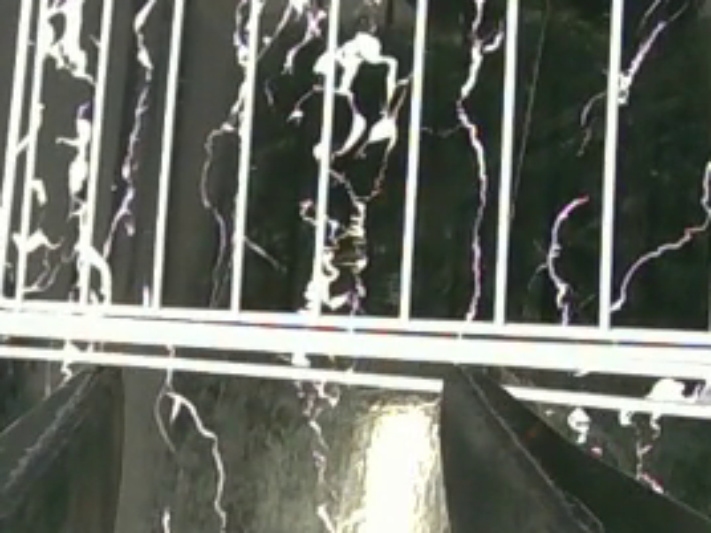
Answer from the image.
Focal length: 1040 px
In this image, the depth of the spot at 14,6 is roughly 426 mm.
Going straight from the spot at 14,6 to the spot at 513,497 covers 383 mm.
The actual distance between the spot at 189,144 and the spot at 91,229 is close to 53 mm.
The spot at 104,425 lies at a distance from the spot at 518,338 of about 207 mm.
